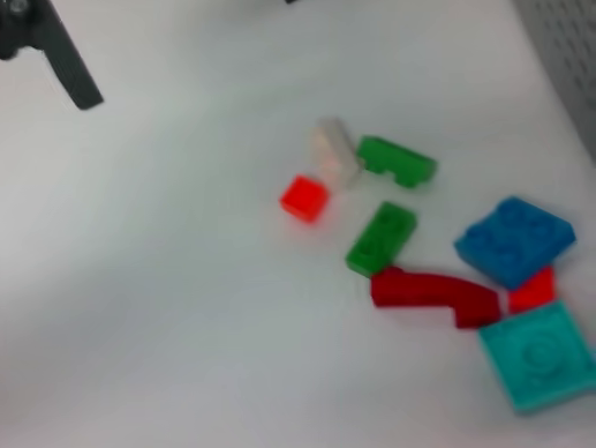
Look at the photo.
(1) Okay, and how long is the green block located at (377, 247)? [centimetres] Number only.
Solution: 3
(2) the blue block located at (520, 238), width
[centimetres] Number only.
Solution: 3
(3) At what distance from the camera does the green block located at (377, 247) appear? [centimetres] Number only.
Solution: 29
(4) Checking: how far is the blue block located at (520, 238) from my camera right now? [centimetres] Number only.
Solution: 27
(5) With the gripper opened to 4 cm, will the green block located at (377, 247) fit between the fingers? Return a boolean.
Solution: true
